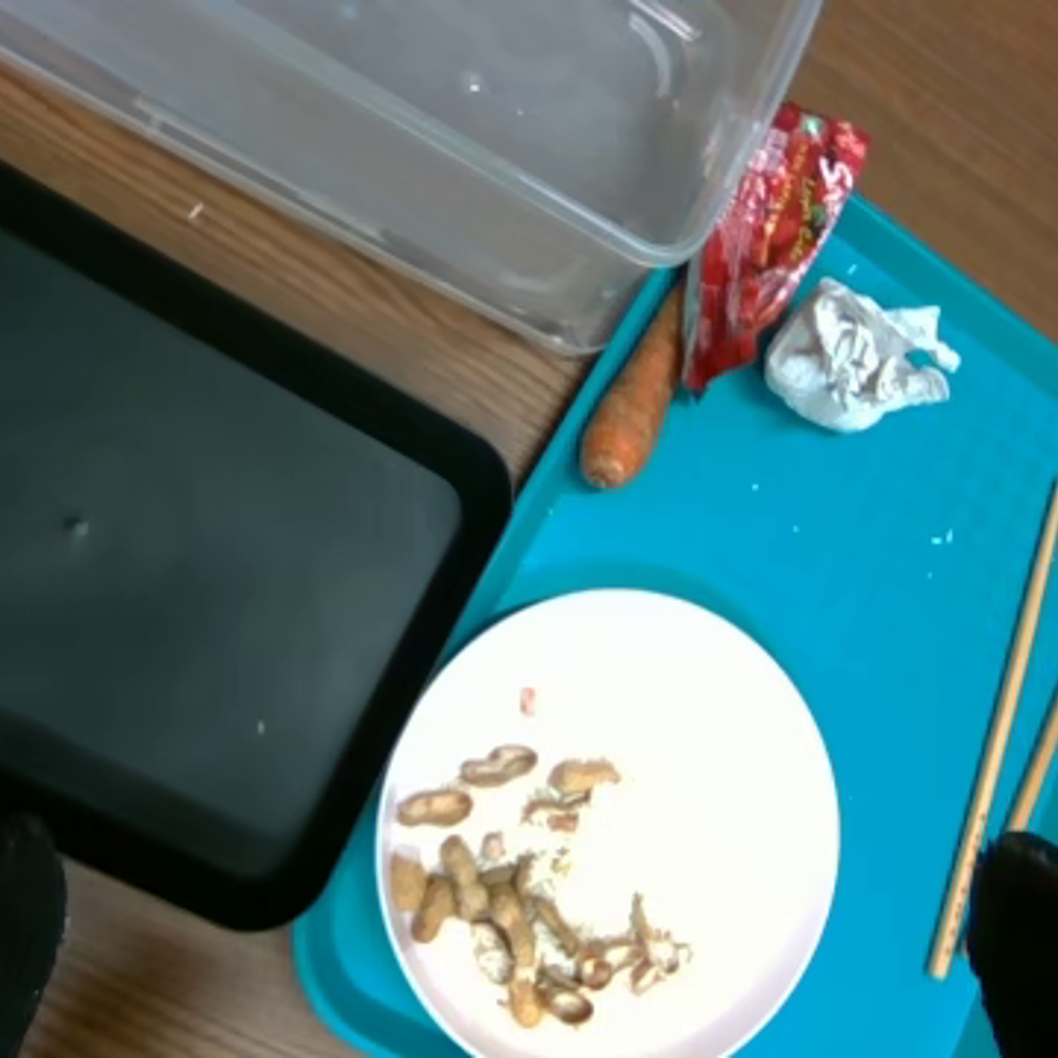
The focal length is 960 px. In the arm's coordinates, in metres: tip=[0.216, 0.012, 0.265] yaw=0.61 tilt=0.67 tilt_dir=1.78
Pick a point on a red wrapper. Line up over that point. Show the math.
Red wrapper: pixel (762, 248)
Going straight down, the gripper lands at: (296, 728)
Error right in the image ≈ 0.182 m
Error up in the image ≈ 0.201 m
Image right, in the arm's axes = (cos(yaw), sin(yaw)) = (cos(0.61), sin(0.61)) = (0.820, 0.573)
Image up, in the arm's axes = (-sin(yaw), cos(yaw)) = (-0.573, 0.820)
Move = error right * image right + error up * image up = 0.182 * (0.820, 0.573) + 0.201 * (-0.573, 0.820) = (0.034, 0.269) m
Goal = tip + move = (0.216, 0.012) + (0.034, 0.269) = (0.250, 0.281) m
Length of the move = sqrt(0.034^2 + 0.269^2) = 0.271 m
Lined up before moving (within 0.02 m)? 0.271 >= 0.02, so no
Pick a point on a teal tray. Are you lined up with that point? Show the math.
Teal tray: pixel (847, 542)
Going straight down, the gripper lands at: (296, 728)
Error right in the image ≈ 0.237 m
Error up in the image ≈ 0.081 m
Image right, in the arm's axes = (cos(yaw), sin(yaw)) = (cos(0.61), sin(0.61)) = (0.820, 0.573)
Image up, in the arm's axes = (-sin(yaw), cos(yaw)) = (-0.573, 0.820)
Move = error right * image right + error up * image up = 0.237 * (0.820, 0.573) + 0.081 * (-0.573, 0.820) = (0.148, 0.202) m
Goal = tip + move = (0.216, 0.012) + (0.148, 0.202) = (0.364, 0.214) m
Length of the move = sqrt(0.148^2 + 0.202^2) = 0.250 m
Lined up (within 0.02 m)? 0.250 >= 0.02, so no
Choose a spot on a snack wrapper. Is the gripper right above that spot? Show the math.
Snack wrapper: pixel (847, 377)
Going straight down, the gripper lands at: (296, 728)
Error right in the image ≈ 0.208 m
Error up in the image ≈ 0.141 m
Image right, in the arm's axes = (cos(yaw), sin(yaw)) = (cos(0.61), sin(0.61)) = (0.820, 0.573)
Image up, in the arm's axes = (-sin(yaw), cos(yaw)) = (-0.573, 0.820)
Move = error right * image right + error up * image up = 0.208 * (0.820, 0.573) + 0.141 * (-0.573, 0.820) = (0.090, 0.235) m
Goal = tip + move = (0.216, 0.012) + (0.090, 0.235) = (0.306, 0.247) m
Length of the move = sqrt(0.090^2 + 0.235^2) = 0.252 m
Lined up (within 0.02 m)? 0.252 >= 0.02, so no
